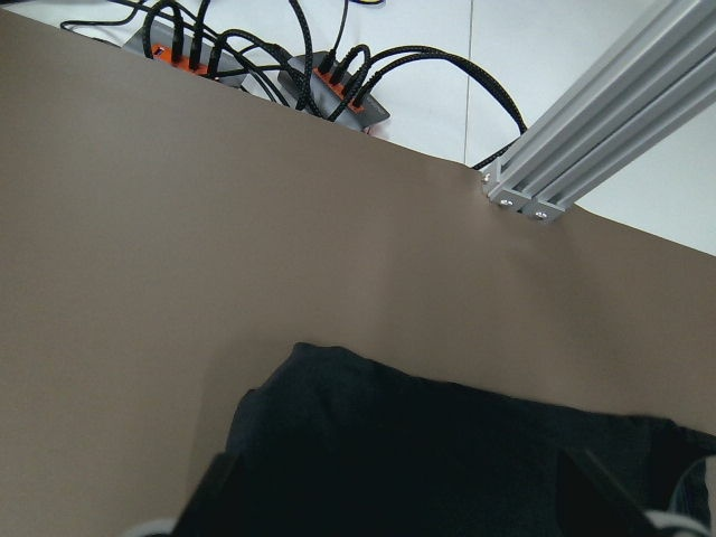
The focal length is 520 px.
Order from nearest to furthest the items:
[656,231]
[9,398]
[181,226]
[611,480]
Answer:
[611,480]
[9,398]
[181,226]
[656,231]

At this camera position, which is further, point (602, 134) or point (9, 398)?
point (602, 134)

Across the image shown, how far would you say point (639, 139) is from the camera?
1.047 ft

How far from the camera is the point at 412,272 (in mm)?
352

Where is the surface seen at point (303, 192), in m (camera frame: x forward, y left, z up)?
(0.351, 0.037, 0.053)

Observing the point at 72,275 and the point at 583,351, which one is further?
the point at 583,351

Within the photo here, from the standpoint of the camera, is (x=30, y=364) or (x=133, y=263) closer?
(x=30, y=364)

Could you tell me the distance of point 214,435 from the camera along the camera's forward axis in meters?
0.267

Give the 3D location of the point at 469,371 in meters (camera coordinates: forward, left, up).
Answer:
(0.332, -0.071, -0.064)

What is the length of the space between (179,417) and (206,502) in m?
0.162

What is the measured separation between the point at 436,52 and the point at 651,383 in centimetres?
29.9

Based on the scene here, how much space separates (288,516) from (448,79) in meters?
0.469

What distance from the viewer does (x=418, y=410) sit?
0.306 meters

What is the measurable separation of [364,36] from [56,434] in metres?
0.473

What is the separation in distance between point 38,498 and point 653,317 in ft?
1.365

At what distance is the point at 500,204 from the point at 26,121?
319mm

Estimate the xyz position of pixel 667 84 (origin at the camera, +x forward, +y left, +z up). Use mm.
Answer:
(283, -169, 102)

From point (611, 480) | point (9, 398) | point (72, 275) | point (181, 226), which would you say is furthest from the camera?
point (181, 226)

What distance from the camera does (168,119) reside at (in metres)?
0.342

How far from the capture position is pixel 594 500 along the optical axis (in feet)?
0.402

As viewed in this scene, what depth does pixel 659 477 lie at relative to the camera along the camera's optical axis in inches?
13.32

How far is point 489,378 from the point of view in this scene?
33.4 centimetres

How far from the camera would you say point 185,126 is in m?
0.344
